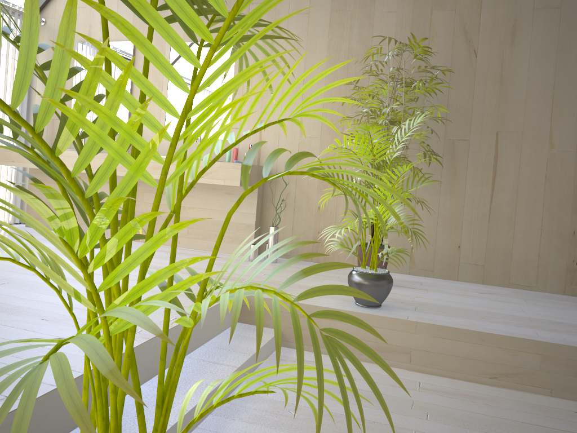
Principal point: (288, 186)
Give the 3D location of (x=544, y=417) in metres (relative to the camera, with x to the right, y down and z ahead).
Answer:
(1.13, 1.02, 2.21)

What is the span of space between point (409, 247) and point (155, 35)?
297cm

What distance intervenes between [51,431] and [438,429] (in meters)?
1.44

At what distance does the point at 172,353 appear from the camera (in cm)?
222

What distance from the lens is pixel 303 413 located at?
2.07 m

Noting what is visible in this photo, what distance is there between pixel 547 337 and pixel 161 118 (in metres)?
3.54

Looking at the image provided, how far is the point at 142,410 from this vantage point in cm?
72

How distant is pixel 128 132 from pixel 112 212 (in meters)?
0.14

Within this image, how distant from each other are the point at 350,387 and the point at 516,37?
2846 millimetres

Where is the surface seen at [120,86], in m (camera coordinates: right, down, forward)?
(-0.18, -0.11, 0.54)

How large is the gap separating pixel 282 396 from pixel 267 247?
1.95 m

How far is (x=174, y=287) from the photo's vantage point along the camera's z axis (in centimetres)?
60

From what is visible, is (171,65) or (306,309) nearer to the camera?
(171,65)

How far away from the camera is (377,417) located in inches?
82.0

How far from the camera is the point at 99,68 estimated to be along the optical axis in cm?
51

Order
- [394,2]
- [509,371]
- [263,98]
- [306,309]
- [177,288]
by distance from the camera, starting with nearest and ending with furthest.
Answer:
1. [177,288]
2. [509,371]
3. [306,309]
4. [394,2]
5. [263,98]

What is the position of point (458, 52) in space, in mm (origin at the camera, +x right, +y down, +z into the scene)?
(1315, -1036, 3847)

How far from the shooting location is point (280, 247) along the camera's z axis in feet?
14.0

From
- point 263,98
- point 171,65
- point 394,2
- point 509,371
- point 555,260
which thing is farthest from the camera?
point 263,98

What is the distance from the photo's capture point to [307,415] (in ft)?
6.72

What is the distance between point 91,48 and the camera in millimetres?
4823

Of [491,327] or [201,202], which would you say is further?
[201,202]

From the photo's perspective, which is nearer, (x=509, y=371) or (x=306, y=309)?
(x=509, y=371)
